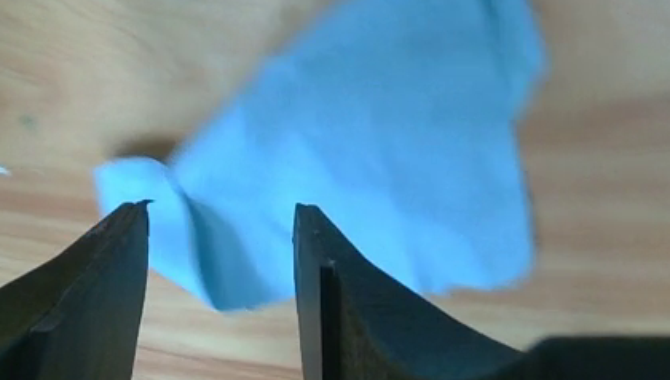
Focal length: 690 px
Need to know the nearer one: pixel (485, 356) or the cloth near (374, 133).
pixel (485, 356)
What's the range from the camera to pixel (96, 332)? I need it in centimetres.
9.6 cm
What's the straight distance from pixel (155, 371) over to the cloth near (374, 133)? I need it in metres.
0.133 m
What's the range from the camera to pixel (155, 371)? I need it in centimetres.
24.6 cm
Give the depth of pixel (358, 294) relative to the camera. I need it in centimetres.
9.4 cm
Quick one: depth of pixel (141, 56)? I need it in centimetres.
18.0 cm
